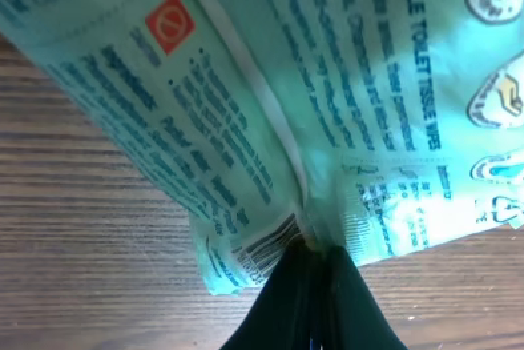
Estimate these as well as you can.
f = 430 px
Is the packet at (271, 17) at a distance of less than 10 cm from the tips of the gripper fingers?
yes

